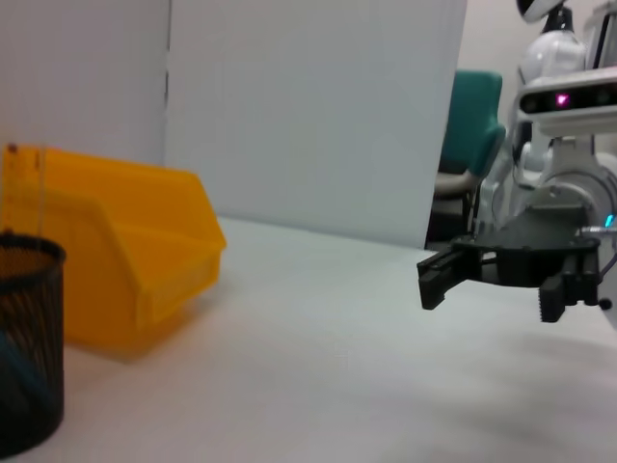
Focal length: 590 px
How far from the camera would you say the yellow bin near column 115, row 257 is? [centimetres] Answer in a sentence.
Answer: In this image, the depth of the yellow bin near column 115, row 257 is roughly 40.1 cm.
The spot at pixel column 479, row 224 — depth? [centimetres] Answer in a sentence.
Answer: In this image, the depth of the spot at pixel column 479, row 224 is roughly 235.6 cm.
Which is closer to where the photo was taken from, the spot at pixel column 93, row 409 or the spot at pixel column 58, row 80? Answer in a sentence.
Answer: From the camera's viewpoint, the closer of the spot at pixel column 93, row 409 and the spot at pixel column 58, row 80 is the spot at pixel column 93, row 409.
